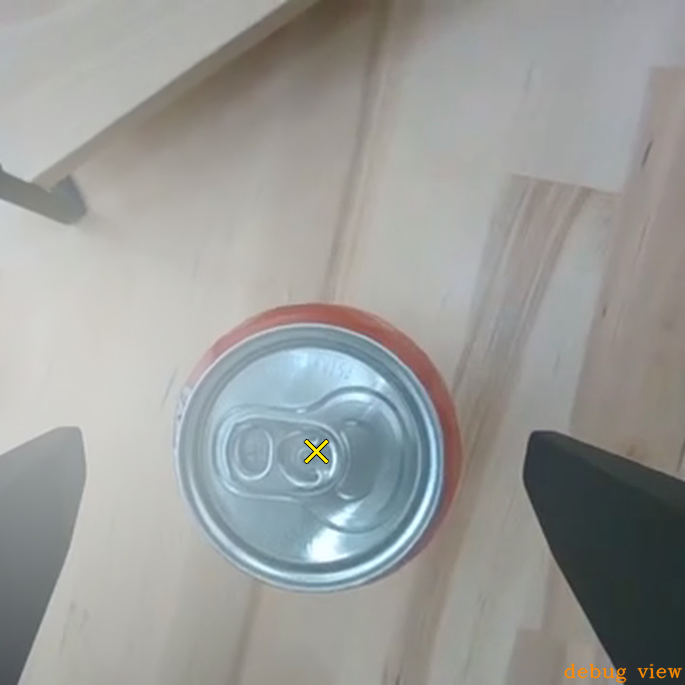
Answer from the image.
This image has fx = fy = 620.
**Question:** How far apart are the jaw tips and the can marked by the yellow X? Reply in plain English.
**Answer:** Measured at the fingertips, my distance to the can marked by the yellow X is 15mm.

